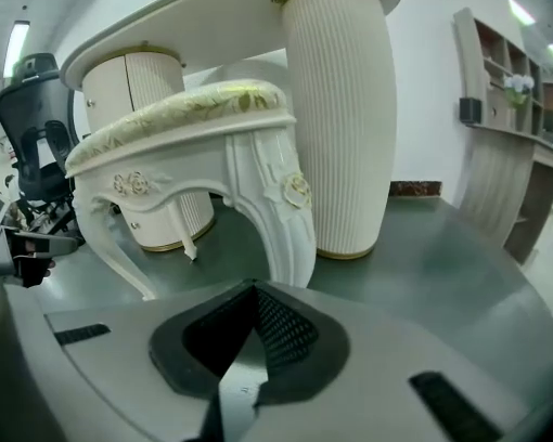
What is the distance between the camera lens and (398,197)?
73.3 cm

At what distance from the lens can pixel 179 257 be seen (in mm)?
548

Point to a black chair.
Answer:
(39, 133)

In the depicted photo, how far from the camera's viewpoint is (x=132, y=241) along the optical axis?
630 mm

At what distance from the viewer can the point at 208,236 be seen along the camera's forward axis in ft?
2.04

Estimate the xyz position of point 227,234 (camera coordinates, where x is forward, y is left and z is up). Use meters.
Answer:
(0.626, 0.193, -0.056)

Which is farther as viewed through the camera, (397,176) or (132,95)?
(397,176)

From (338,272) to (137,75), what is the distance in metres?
0.79

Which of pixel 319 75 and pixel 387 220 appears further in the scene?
pixel 387 220

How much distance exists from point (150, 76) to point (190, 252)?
0.57 meters

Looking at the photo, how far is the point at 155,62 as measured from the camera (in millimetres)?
257

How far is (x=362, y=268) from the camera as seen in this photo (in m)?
0.47

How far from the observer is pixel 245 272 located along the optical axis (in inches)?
19.18

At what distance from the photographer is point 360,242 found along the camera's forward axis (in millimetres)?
458

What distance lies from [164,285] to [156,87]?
2.064 feet

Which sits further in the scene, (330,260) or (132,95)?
(330,260)

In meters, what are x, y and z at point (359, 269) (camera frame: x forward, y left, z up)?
(0.474, -0.250, -0.147)

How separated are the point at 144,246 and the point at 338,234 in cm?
72.3
